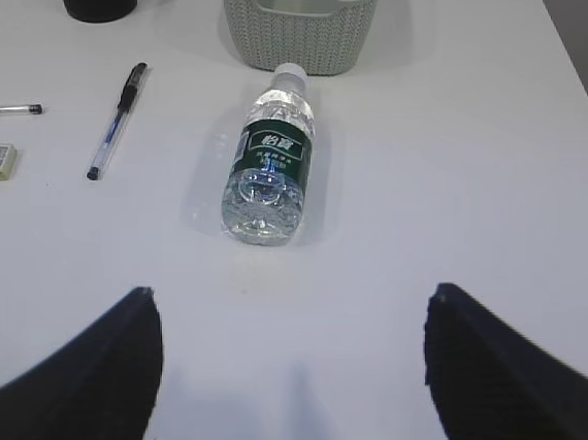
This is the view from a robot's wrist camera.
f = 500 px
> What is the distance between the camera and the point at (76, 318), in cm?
35.1
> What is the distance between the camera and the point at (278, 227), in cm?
36.4
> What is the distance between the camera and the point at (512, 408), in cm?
8.0
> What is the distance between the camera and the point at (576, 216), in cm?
41.5
